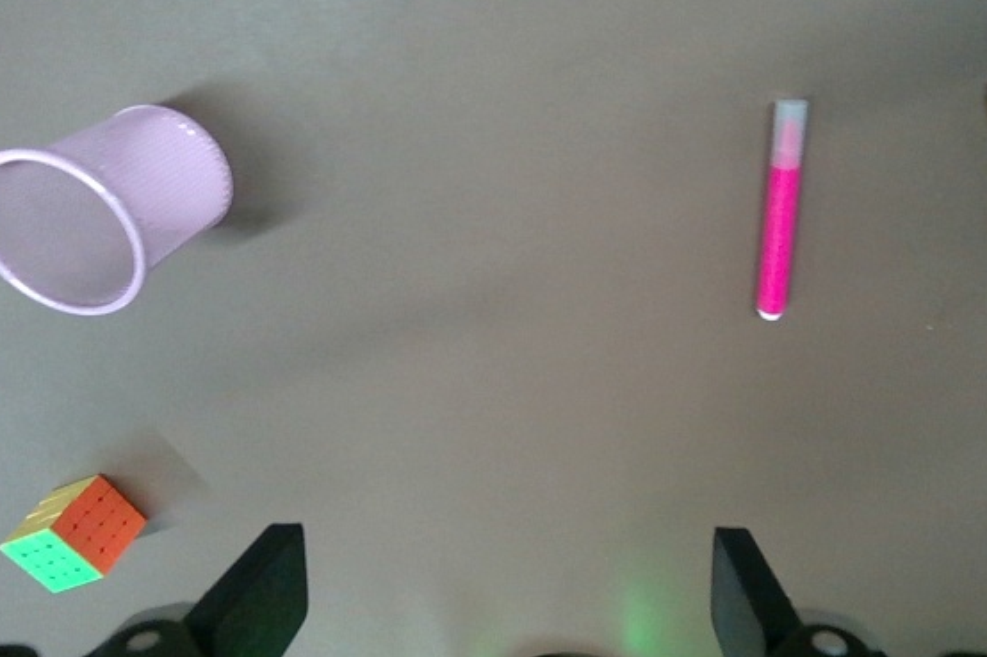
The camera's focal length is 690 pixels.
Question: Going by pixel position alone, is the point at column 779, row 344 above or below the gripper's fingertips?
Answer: The point at column 779, row 344 appears above the gripper's fingertips in the picture.

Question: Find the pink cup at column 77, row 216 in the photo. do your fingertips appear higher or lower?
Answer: The fingertips are lower in the photo.

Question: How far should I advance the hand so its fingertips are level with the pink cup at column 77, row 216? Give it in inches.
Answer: I'd say 9.5 inches.

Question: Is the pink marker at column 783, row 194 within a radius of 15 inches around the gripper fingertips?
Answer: Yep

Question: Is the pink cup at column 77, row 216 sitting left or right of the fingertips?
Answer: Pretty sure it's left.

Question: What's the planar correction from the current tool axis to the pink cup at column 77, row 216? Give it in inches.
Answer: Move 10.5 inches to the left and 3.7 inches up.

